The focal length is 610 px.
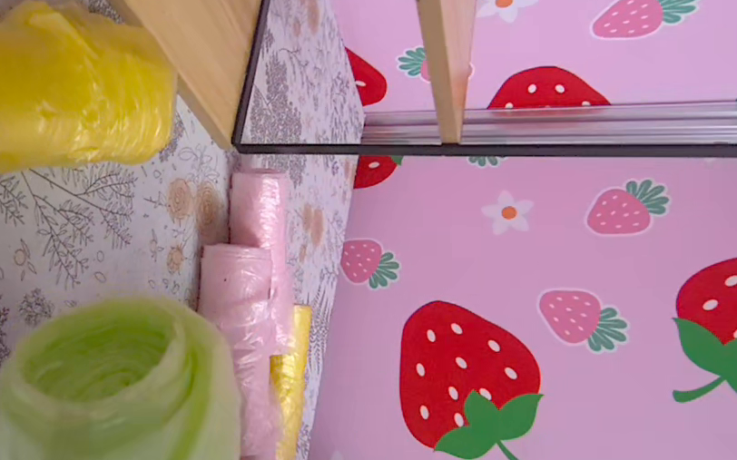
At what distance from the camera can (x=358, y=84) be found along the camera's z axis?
0.86 metres

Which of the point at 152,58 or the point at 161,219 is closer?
the point at 152,58

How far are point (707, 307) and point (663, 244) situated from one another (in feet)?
0.25

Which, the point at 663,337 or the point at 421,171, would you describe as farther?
the point at 421,171

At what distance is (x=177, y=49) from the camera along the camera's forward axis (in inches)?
14.60

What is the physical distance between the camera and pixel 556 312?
791 mm

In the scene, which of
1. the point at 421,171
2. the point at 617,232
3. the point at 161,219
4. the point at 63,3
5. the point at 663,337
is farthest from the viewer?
the point at 421,171

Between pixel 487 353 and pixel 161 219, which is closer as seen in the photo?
pixel 161 219

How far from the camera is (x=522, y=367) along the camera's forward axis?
0.77 metres

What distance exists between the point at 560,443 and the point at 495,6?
462 millimetres

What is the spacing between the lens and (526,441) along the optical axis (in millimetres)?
740

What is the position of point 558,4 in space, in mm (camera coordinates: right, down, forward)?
(195, -230, 738)

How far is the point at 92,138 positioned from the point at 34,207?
0.179 feet

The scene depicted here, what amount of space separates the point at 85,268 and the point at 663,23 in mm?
674

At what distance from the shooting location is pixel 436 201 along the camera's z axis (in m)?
0.87

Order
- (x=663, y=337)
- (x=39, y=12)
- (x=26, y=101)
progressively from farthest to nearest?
(x=663, y=337), (x=39, y=12), (x=26, y=101)

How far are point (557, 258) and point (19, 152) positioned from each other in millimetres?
705

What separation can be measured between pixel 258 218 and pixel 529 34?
1.511 feet

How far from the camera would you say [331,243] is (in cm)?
75.9

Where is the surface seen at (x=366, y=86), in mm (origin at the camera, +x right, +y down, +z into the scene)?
(-13, -184, 865)

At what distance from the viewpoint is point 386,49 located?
0.80 meters

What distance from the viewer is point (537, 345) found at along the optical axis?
0.78 meters

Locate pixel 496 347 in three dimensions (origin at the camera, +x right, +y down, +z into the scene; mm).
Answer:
(142, 134, 786)
